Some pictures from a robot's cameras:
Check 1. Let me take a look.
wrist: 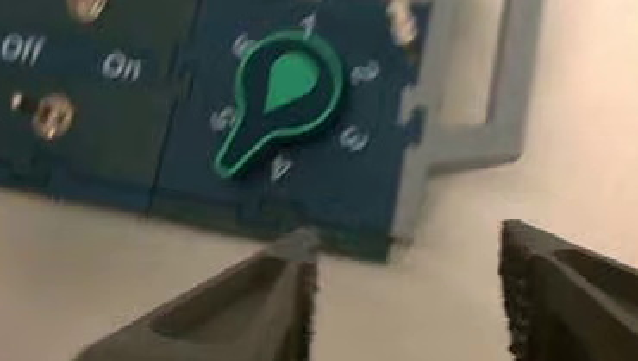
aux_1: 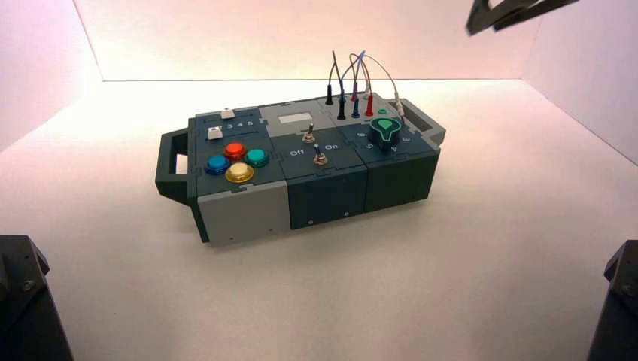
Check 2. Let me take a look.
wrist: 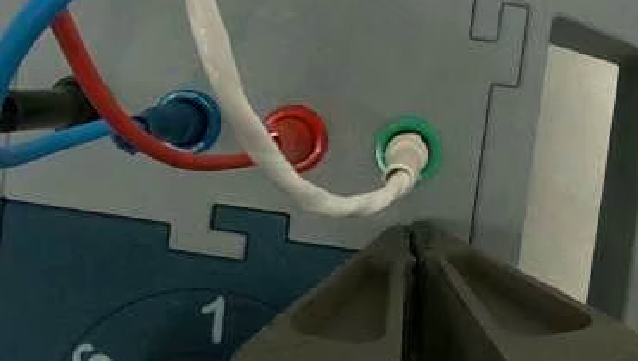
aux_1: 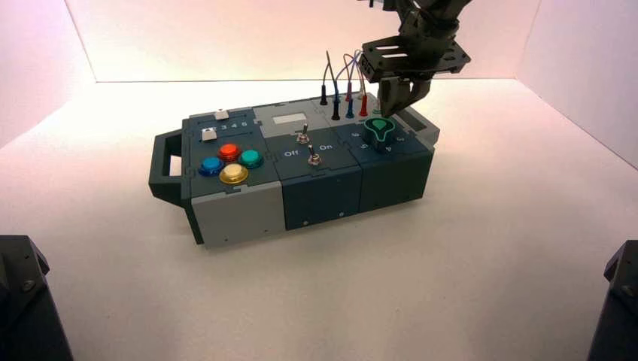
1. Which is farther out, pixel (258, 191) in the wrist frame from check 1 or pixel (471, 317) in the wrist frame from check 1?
pixel (471, 317) in the wrist frame from check 1
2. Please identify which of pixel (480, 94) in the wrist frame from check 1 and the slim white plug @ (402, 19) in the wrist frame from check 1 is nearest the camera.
slim white plug @ (402, 19) in the wrist frame from check 1
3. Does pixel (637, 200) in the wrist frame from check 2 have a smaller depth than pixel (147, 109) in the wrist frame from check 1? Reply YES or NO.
YES.
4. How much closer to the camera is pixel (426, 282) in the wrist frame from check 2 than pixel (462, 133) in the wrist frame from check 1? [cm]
18.0
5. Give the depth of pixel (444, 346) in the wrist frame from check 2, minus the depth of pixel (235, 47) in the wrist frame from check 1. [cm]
-20.1
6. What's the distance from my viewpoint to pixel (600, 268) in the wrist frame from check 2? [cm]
15.8
